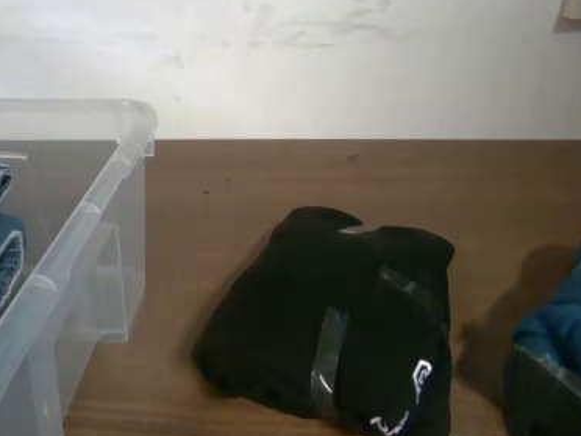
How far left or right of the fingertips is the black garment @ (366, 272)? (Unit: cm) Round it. Right 9 centimeters
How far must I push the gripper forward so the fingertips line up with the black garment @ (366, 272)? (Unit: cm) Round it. 19 centimeters
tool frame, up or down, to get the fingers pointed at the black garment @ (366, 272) Down
